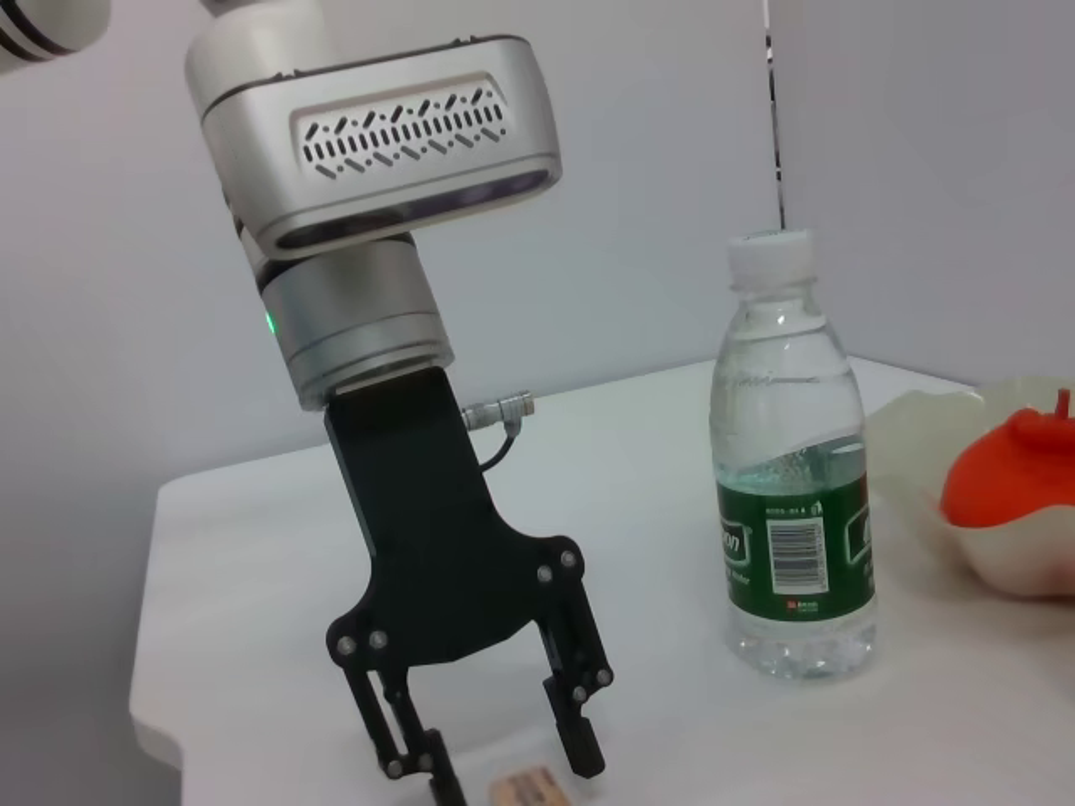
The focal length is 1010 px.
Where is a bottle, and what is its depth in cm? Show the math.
Location: (785, 407)
Edge pixels: (775, 231), (803, 677)
Span in pixels = √((803 - 775)² + (677 - 231)²) = 447 px
Actual span ≈ 17.7 cm
Depth = focal length × actual span / span in pixels = 1010 × 17.7 / 447 = 40.0 cm
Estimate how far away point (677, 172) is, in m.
0.93
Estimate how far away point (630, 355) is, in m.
0.96
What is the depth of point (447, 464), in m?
0.32
